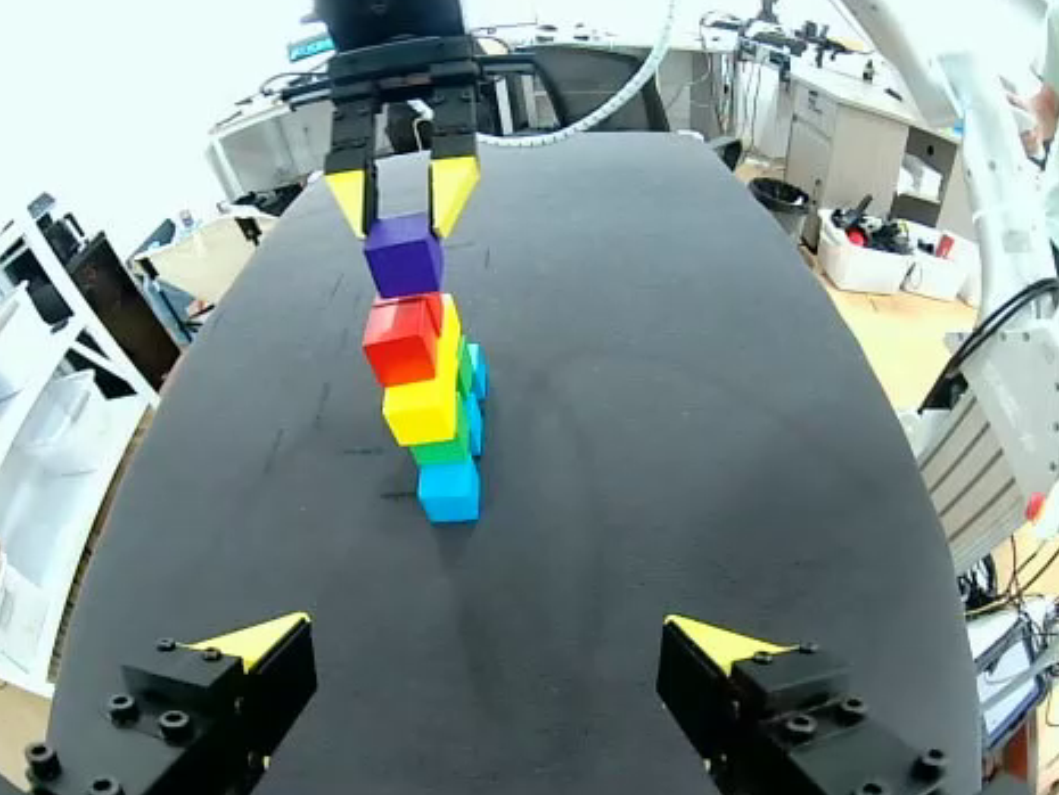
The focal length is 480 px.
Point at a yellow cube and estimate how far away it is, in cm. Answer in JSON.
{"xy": [420, 408], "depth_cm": 23.2}
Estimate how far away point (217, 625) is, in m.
0.269
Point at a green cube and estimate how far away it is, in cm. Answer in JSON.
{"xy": [454, 449], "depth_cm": 26.4}
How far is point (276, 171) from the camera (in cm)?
279.8
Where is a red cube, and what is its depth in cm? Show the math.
Pixel: (404, 324)
Endpoints: (363, 340), (436, 340)
Apparent size = 436 − 363 = 73 px
Actual size ≈ 3.5 cm
Distance from the camera = focal length × actual size ÷ apparent size = 480 × 3.5 ÷ 73 = 23.0 cm
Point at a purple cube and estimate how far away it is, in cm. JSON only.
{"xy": [404, 253], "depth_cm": 20.0}
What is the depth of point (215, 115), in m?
2.084
